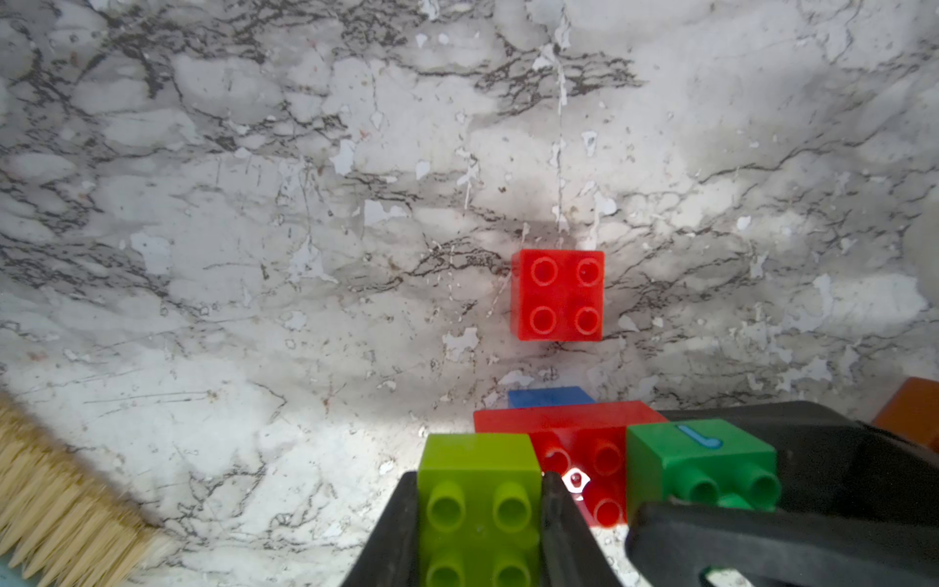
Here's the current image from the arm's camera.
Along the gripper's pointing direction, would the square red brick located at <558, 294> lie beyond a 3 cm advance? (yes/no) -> Yes.
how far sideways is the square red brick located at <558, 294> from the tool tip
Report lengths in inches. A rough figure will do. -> Roughly 1 in right for the square red brick located at <558, 294>.
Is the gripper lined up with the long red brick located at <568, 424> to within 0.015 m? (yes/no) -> No.
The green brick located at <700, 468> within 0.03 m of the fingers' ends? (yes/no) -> No.
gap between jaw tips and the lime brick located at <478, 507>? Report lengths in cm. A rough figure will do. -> Roughly 2 cm.
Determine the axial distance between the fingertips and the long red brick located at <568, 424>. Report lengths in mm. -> About 14 mm, forward only.
